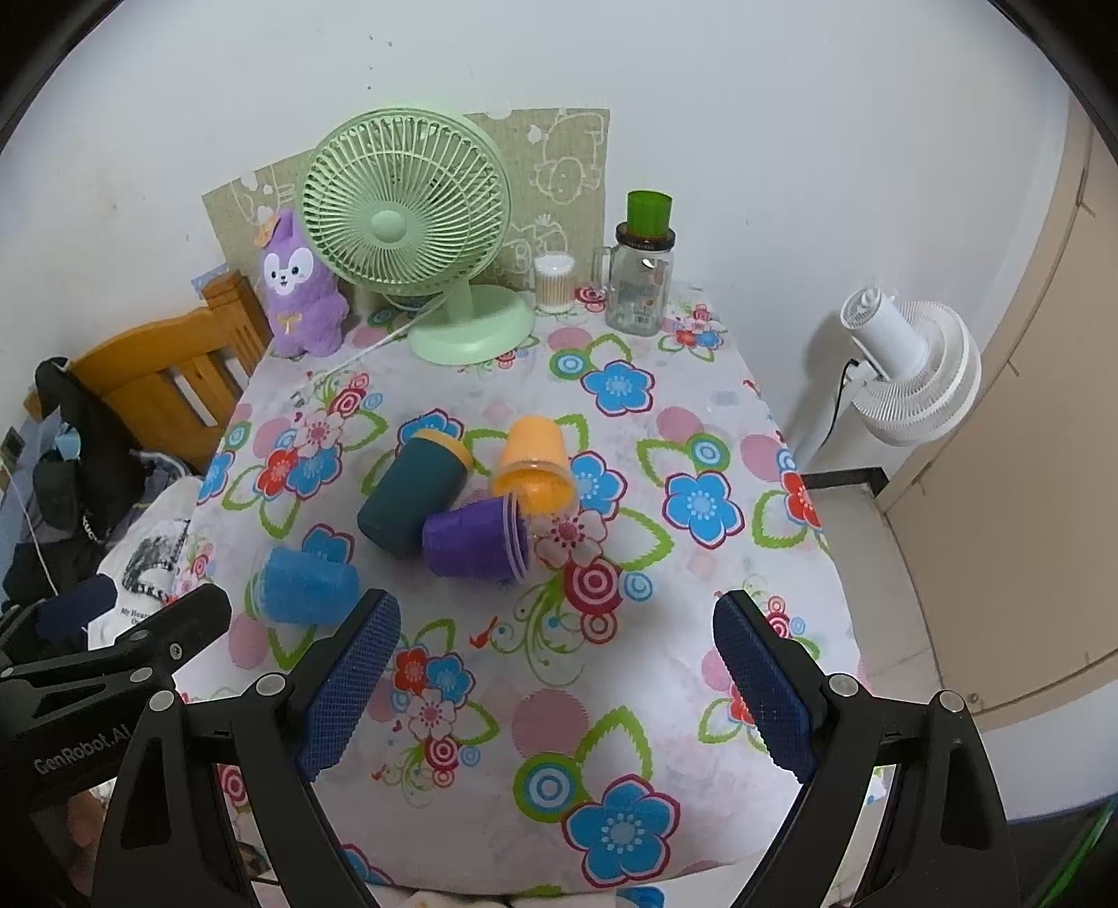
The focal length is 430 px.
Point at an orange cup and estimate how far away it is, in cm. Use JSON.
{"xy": [533, 468], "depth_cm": 33.5}
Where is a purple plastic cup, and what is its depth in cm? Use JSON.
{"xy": [479, 540], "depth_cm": 31.1}
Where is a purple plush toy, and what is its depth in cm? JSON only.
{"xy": [308, 310], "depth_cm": 49.0}
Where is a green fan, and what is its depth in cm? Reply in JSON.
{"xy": [405, 203], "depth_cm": 30.5}
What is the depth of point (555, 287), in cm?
54.4
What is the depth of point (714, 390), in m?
0.485
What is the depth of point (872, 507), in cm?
119.1
